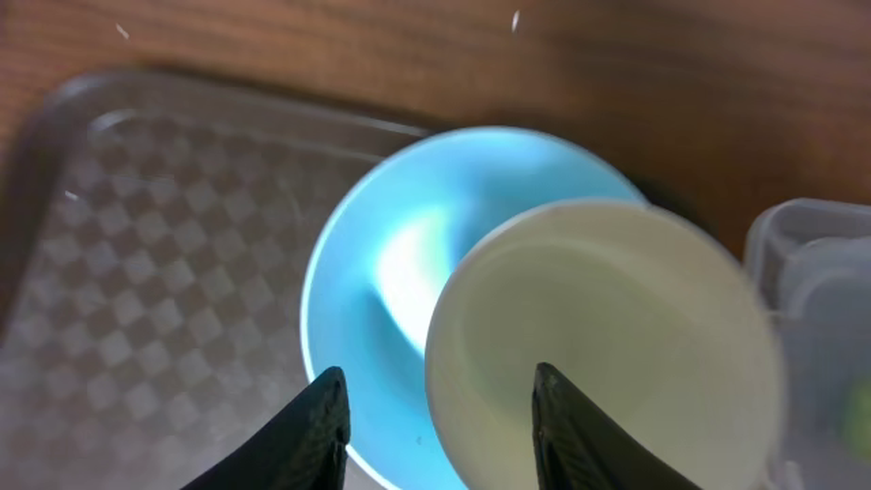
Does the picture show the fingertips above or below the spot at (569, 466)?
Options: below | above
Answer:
above
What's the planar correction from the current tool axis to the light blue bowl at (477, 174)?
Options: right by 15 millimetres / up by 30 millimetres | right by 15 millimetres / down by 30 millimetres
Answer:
right by 15 millimetres / up by 30 millimetres
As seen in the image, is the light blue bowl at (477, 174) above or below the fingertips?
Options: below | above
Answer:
above
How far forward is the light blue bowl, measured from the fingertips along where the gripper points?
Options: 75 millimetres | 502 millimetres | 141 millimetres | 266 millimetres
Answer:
75 millimetres
